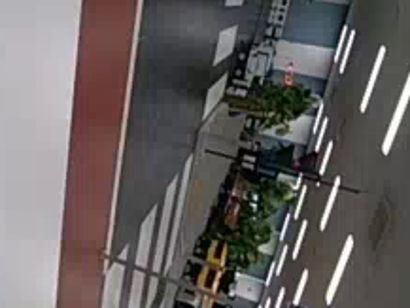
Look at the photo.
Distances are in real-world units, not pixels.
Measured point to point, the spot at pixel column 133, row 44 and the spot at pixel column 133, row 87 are thirty-eight centimetres apart.
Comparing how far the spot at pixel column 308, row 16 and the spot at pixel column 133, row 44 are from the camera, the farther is the spot at pixel column 308, row 16.
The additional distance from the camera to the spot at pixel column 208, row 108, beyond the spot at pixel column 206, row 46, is one hundred forty-three centimetres.
